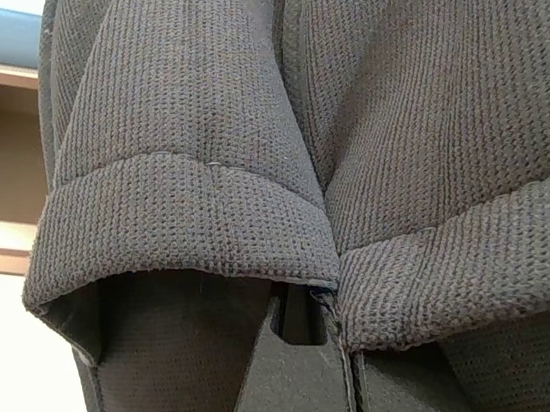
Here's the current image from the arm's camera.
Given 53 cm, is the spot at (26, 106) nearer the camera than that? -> no
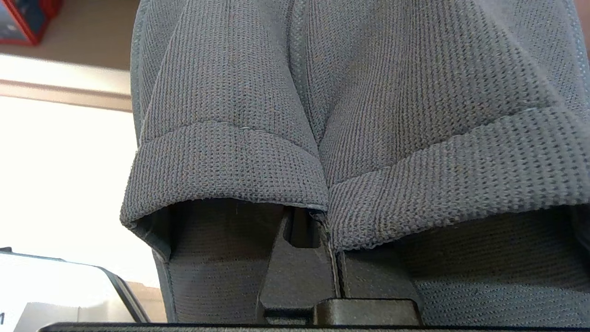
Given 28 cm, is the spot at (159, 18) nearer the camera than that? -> yes
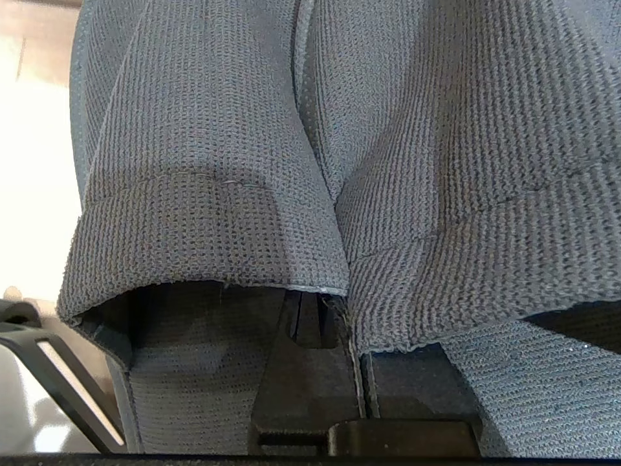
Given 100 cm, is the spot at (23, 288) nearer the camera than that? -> yes
